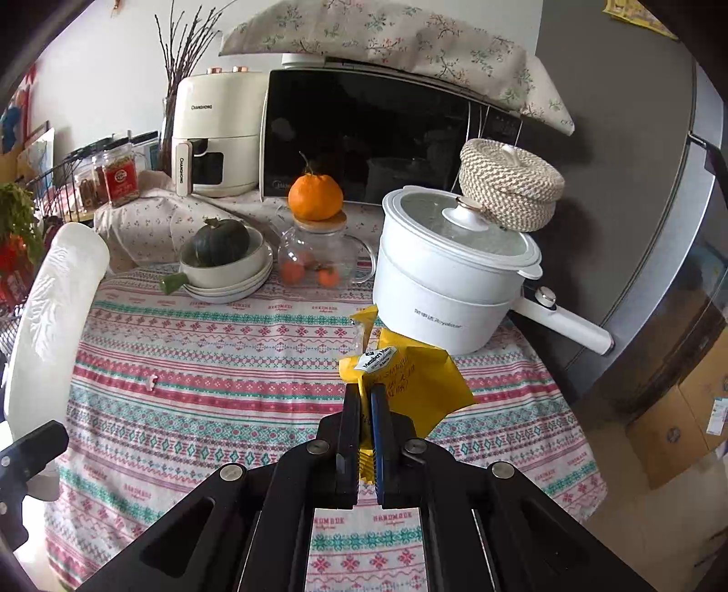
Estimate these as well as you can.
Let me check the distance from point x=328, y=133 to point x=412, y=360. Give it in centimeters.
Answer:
About 41.5 cm
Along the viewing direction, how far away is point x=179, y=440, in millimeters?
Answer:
About 251 mm
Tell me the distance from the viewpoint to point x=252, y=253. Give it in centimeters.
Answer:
About 40.0 cm
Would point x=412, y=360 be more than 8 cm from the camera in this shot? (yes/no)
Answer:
Yes
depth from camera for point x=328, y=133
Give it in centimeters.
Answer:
About 38.4 cm
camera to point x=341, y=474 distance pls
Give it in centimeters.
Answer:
About 7.2 cm
